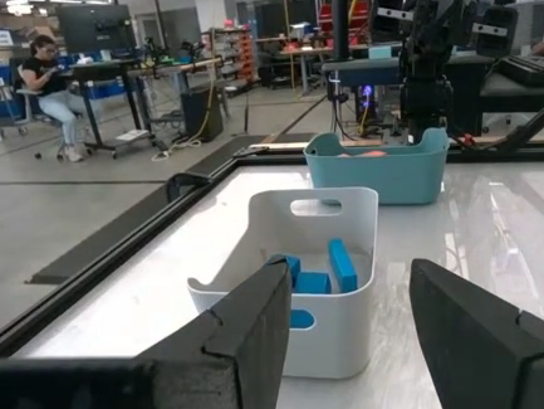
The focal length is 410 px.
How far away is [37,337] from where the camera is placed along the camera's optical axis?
0.416 metres

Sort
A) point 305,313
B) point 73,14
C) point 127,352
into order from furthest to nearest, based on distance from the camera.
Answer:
point 73,14, point 127,352, point 305,313

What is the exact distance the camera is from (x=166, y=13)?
14.444ft

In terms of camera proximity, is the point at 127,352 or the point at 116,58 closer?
the point at 127,352

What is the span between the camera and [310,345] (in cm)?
30.6

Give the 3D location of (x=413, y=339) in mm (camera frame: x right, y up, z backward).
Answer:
(124, -117, -341)

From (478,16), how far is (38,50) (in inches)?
153.34

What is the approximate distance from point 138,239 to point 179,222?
7.4 cm

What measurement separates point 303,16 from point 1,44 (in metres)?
2.918

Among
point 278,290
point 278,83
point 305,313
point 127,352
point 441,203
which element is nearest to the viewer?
point 278,290

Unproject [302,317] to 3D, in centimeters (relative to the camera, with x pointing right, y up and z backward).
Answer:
(2.3, -8.4, -30.1)

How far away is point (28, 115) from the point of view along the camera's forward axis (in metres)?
3.941

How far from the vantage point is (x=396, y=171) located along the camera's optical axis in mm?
564

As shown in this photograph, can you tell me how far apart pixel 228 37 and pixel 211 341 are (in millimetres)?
4953

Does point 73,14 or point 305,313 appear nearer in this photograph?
point 305,313

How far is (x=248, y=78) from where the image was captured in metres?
4.795

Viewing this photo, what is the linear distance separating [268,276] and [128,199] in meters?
3.012

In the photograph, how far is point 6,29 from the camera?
12.852ft

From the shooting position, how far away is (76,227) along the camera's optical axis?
104.70 inches

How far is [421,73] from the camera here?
63.3 cm

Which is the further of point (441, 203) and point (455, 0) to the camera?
point (441, 203)

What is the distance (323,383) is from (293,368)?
1.02 inches

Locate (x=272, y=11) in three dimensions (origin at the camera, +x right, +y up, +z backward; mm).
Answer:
(12, 2151, -4559)
